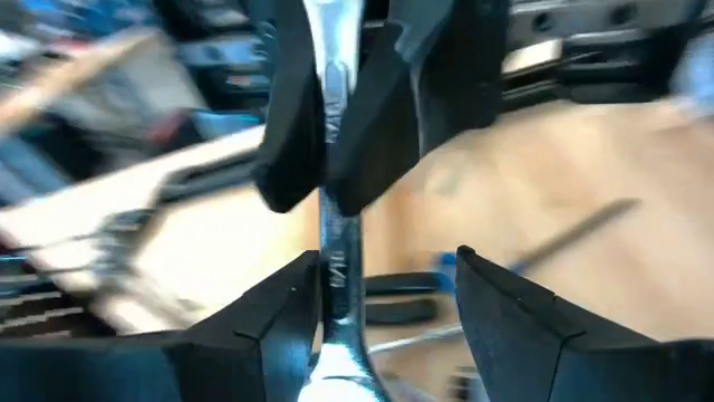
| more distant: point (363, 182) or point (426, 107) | Point (426, 107). |
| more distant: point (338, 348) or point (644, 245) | Point (644, 245). |
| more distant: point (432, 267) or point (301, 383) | Point (432, 267). |
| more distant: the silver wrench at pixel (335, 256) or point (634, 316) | Point (634, 316). |
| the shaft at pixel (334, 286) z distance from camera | 8.9 cm. |
